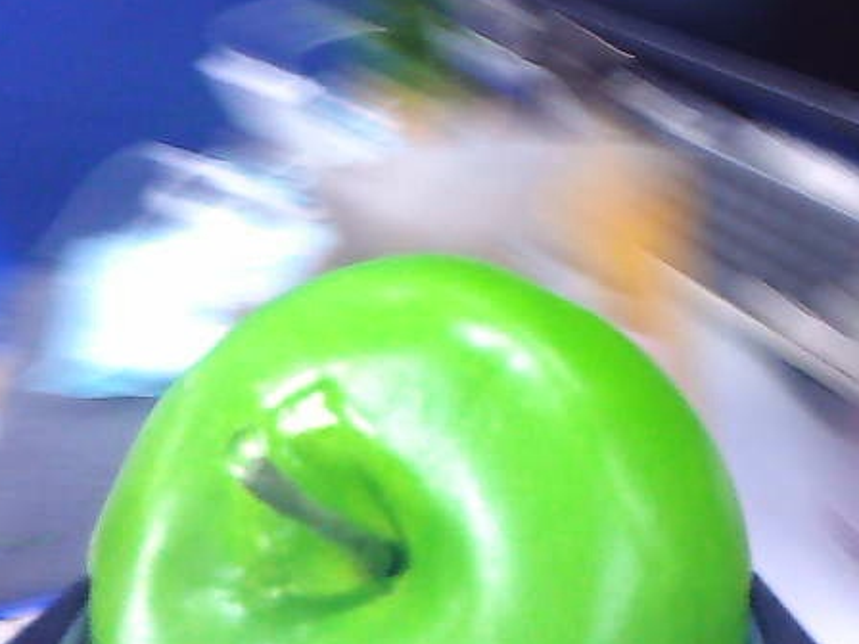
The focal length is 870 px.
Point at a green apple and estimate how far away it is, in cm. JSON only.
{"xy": [424, 506], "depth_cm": 8.3}
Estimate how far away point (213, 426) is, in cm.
9.2
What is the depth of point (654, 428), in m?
0.090
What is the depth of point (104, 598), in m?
0.088
